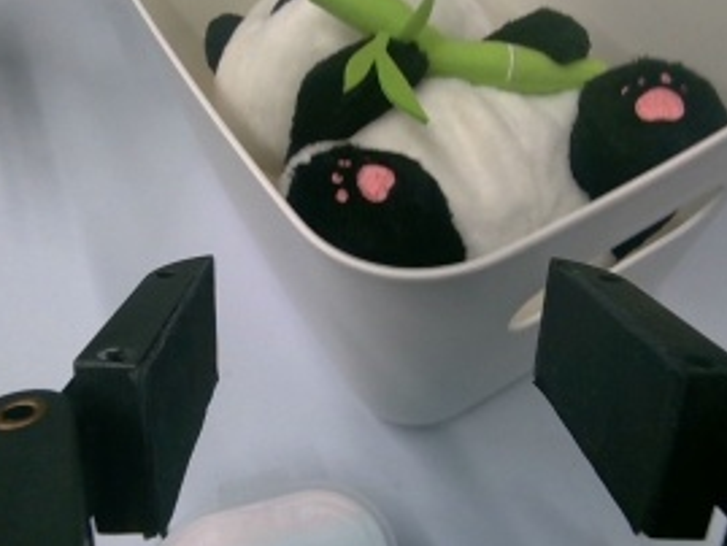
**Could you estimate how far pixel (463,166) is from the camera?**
Roughly 20.1 cm

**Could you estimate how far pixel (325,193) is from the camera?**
Roughly 16.5 cm

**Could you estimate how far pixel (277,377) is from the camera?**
Roughly 28.1 cm

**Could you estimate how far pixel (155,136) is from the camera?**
Roughly 37.1 cm

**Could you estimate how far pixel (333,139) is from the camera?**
Roughly 21.7 cm

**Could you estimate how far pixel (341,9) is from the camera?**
Roughly 21.4 cm

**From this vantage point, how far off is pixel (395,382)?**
Roughly 20.6 cm

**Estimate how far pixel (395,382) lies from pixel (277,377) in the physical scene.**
Roughly 9.3 cm

